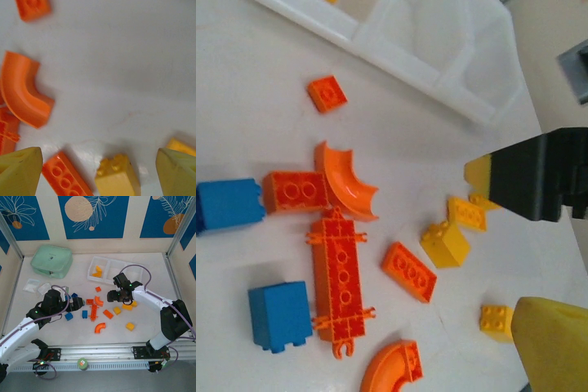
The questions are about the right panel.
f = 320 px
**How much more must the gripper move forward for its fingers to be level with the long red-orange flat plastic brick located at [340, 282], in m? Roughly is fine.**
0.13

